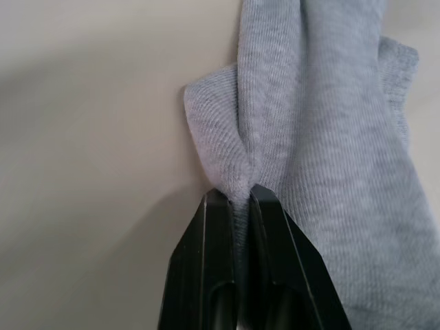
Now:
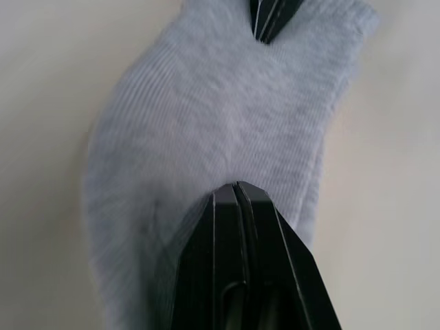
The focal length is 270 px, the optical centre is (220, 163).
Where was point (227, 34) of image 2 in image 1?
[276, 33]
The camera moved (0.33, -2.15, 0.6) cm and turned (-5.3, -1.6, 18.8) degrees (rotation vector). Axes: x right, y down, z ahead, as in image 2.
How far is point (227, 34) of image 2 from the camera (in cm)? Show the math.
Match in image 1: (276, 33)
Lens distortion: small
Corrected for the turn = (276, 33) rotated by (5.3, 1.6, -18.8) degrees = (235, -13)
Disparity in y = -13 − 34 = -47 px
Pixels from centre = -13 − 163 = -176 px
Depth = (focal length × move down − pixels from centre × move ahead) ÷ disparity = (270 × (-2.15) − (-176) × 0.6) ÷ (-47) = (-580.5 − (-105.6)) ÷ (-47) = -474.9 ÷ (-47) = 10.1 cm
